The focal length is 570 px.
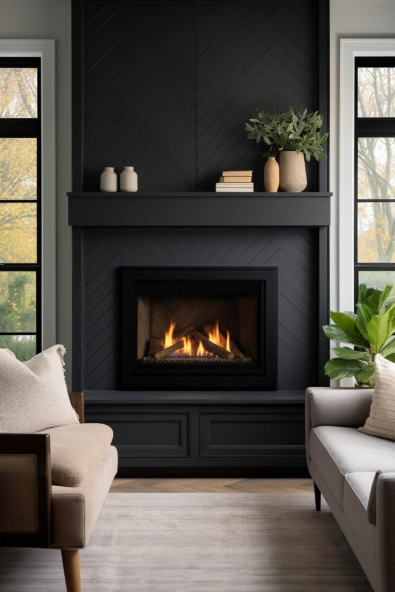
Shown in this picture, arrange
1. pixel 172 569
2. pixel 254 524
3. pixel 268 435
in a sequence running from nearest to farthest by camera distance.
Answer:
pixel 172 569
pixel 254 524
pixel 268 435

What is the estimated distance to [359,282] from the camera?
4105mm

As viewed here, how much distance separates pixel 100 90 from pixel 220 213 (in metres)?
1.16

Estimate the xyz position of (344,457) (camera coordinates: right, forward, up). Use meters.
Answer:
(0.62, 2.45, -0.69)

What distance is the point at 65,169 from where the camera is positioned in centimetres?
399

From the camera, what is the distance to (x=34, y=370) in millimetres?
2768

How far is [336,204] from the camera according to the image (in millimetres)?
3979

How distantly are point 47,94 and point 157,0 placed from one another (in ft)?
3.16

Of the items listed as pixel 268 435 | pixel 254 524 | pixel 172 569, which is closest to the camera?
pixel 172 569

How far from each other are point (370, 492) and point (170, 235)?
2.35m

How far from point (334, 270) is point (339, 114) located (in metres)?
1.07

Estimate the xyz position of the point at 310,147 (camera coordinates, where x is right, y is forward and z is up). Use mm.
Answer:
(721, 3658, 948)

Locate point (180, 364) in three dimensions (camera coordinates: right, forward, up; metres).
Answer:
(-0.11, 3.92, -0.47)

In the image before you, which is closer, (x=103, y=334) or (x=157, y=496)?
(x=157, y=496)

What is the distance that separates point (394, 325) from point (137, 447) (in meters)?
1.75

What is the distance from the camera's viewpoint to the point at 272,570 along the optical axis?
2.39m

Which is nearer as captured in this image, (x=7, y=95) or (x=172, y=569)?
(x=172, y=569)

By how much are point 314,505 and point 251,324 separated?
51.5 inches

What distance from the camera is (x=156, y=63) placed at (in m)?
3.81

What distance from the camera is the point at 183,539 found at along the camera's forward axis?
2682mm

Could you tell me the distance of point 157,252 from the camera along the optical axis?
390 cm

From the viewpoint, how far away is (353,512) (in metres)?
2.12

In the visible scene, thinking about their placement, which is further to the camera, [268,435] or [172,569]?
[268,435]
